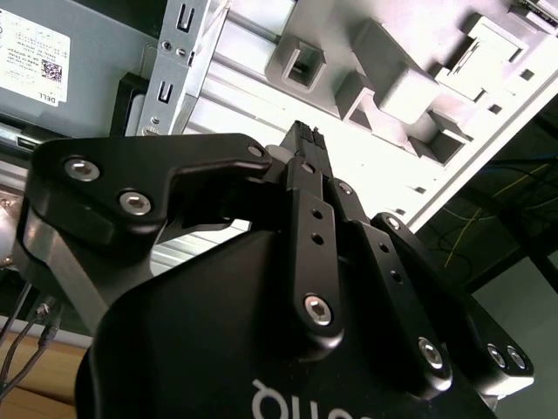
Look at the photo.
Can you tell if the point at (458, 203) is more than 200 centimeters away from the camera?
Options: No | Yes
No
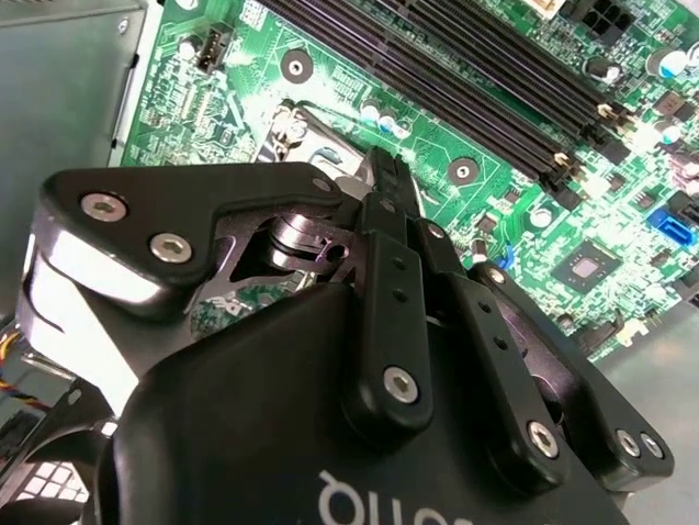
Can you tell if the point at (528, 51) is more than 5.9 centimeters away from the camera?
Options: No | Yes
Yes
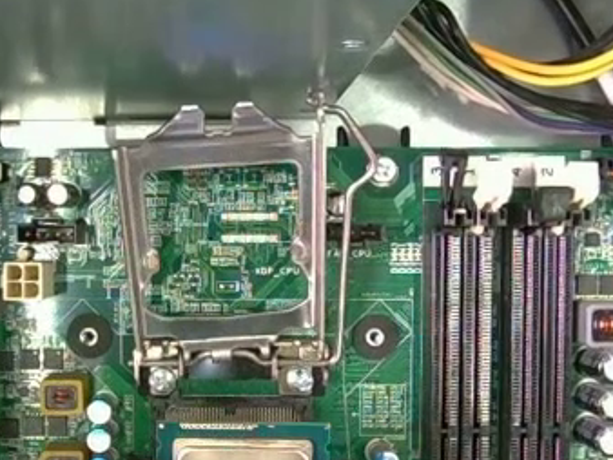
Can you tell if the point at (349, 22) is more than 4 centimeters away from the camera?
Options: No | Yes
Yes
